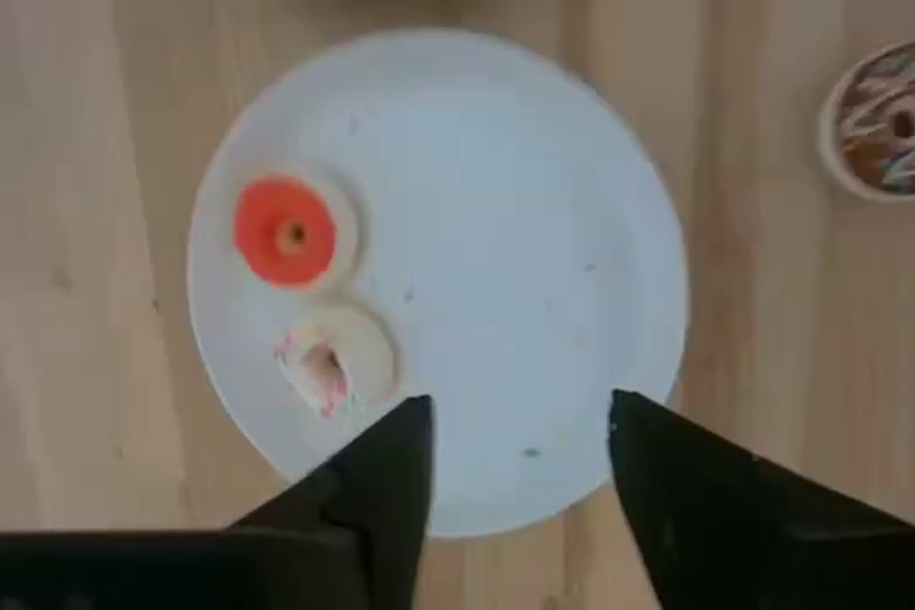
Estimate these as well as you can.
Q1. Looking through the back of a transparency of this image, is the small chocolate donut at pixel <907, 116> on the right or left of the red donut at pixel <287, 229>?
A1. Left.

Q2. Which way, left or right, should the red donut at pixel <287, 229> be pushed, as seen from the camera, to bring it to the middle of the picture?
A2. Right.

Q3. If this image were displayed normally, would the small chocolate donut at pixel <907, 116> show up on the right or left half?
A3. Right.

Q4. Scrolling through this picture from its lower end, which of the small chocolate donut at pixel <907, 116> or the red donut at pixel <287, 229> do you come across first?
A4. The red donut.

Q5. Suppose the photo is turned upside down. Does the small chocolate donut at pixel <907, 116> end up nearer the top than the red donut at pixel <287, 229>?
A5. No.

